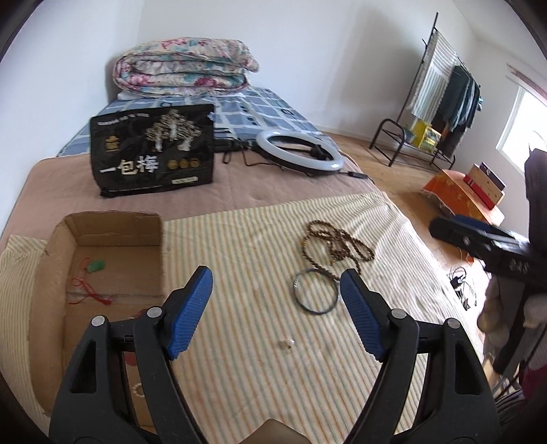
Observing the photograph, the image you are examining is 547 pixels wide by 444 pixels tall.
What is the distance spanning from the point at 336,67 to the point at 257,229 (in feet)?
5.759

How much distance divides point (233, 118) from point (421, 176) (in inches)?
80.23

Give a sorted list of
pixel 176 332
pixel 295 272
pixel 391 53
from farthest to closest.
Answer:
pixel 391 53 → pixel 295 272 → pixel 176 332

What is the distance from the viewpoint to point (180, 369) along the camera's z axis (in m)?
0.162

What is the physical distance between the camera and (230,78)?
0.907 meters

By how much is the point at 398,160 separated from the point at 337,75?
3.498 feet

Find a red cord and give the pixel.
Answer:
(90, 291)

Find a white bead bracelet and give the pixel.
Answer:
(138, 389)

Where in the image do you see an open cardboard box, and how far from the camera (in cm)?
[112,222], 21.4 cm

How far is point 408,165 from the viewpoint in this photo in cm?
191.5

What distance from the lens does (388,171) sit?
5.191ft

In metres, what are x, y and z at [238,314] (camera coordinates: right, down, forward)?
(-0.042, 0.118, 0.229)

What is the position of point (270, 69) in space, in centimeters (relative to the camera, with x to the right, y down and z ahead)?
(-2.7, -109.9, 131.2)

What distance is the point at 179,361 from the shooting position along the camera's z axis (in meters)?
0.168

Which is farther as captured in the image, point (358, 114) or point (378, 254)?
point (358, 114)

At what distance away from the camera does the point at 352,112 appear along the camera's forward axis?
1782 millimetres

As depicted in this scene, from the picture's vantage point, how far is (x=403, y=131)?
1.480m

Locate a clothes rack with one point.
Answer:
(441, 99)

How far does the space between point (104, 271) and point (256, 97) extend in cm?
117.1

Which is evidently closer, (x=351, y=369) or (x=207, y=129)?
(x=351, y=369)

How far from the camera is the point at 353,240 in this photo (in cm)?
36.3
